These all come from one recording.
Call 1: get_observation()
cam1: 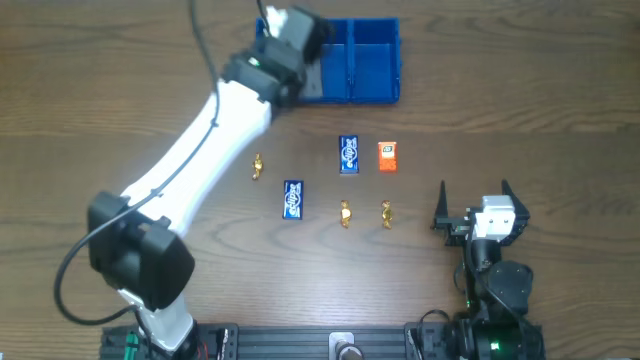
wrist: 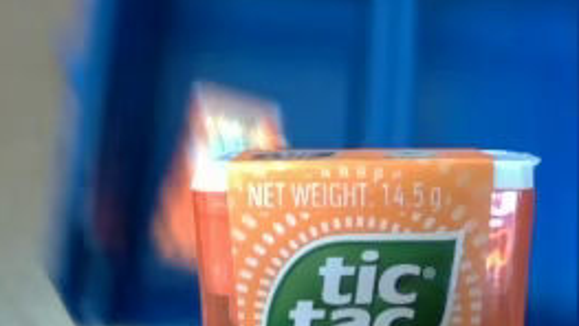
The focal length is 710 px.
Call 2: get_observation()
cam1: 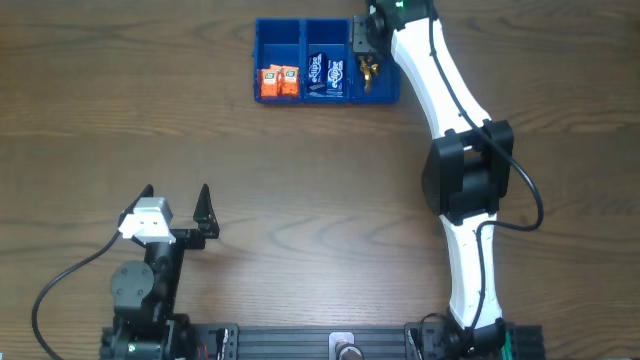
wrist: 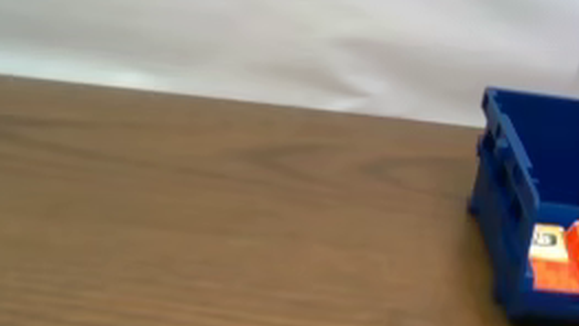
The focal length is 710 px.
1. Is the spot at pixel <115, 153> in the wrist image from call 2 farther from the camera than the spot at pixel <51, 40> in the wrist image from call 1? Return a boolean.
true
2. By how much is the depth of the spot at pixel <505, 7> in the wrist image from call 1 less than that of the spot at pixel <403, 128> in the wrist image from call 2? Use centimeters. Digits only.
29.8
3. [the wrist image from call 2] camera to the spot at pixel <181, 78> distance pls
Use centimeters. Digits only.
61.6
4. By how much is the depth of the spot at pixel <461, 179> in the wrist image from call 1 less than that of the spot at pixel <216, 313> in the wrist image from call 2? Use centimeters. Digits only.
29.3
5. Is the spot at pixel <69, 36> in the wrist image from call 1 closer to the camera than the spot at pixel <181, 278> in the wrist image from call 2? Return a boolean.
true
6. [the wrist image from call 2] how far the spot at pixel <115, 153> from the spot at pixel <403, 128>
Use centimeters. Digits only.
23.1
